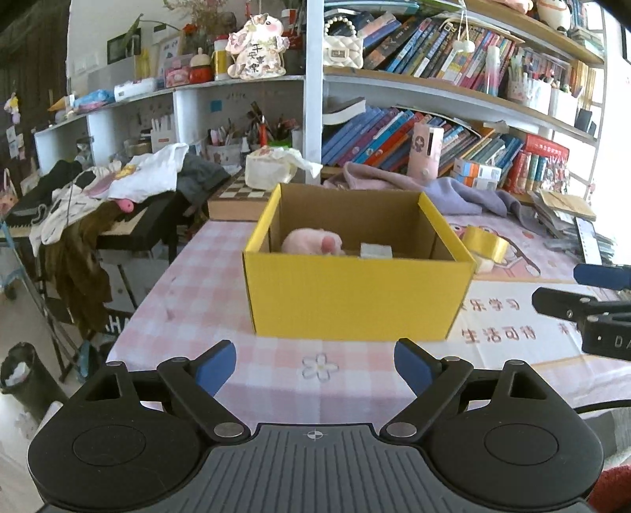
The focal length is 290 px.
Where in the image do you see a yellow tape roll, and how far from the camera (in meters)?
(484, 245), 0.455 meters

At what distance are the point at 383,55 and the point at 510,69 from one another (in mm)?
385

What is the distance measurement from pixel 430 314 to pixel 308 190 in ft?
0.86

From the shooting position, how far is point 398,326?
326 mm

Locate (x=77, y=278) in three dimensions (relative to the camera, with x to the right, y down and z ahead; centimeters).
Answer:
(-56.1, 1.2, 52.4)

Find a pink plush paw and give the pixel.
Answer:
(314, 242)

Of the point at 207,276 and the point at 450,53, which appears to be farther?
the point at 450,53

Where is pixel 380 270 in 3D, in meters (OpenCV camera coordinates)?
(0.061, -0.004, 0.278)

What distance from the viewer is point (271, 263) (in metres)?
0.28

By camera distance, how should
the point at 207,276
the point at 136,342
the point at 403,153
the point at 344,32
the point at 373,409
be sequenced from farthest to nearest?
the point at 403,153 → the point at 344,32 → the point at 207,276 → the point at 136,342 → the point at 373,409

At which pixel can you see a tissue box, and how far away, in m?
(268,170), 0.577 m

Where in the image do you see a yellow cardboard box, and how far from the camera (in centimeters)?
(355,300), 30.3 centimeters

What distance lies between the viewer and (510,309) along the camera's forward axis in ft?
1.28

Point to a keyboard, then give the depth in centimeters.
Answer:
(152, 219), 56.6 centimeters

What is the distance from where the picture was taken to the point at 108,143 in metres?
0.83

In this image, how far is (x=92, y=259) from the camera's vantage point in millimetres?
529

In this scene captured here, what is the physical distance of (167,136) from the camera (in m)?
0.78

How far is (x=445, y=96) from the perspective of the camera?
2.265 feet

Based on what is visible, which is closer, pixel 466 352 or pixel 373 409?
pixel 373 409

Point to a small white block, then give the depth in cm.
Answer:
[376, 251], 45.7 cm

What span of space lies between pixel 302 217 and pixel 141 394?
0.41 meters

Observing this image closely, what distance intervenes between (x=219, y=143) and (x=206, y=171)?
0.22 metres

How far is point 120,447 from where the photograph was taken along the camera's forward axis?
0.05 meters
